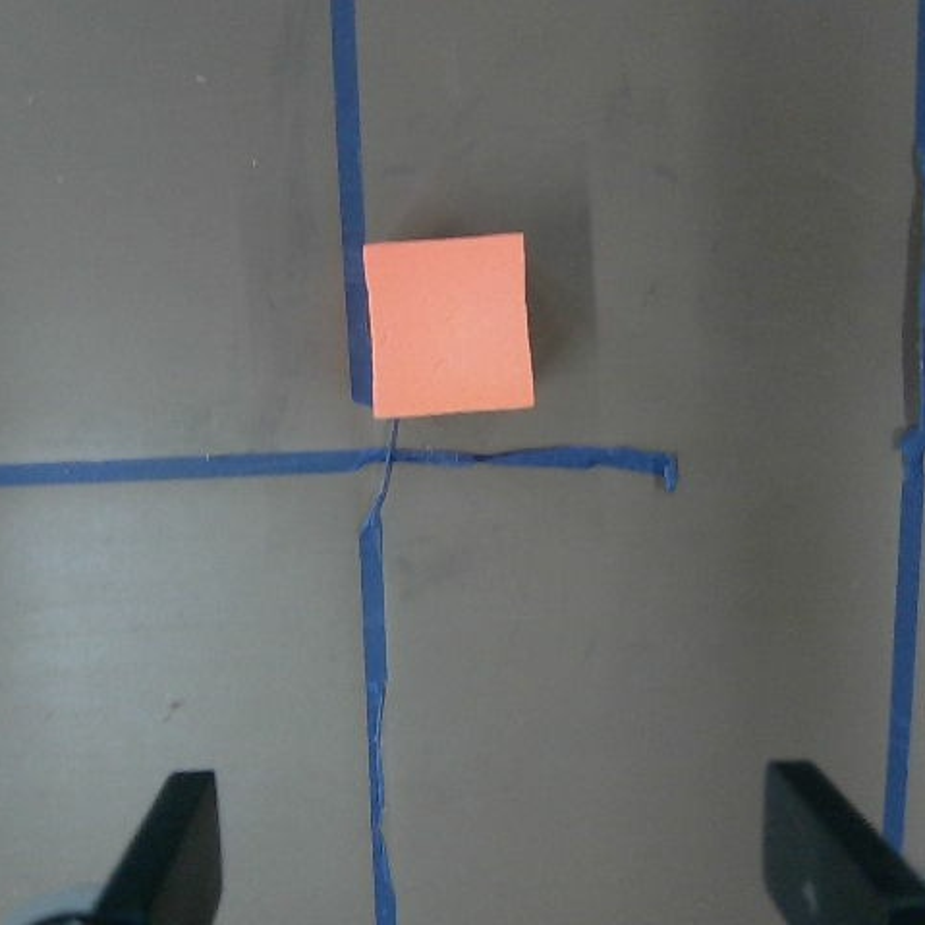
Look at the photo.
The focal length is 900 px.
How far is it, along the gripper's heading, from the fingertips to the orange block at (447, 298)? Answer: approx. 6.8in
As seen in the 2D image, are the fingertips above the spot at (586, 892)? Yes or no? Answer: yes
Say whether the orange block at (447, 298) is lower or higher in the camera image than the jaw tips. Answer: higher
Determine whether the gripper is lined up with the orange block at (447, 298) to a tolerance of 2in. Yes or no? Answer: no
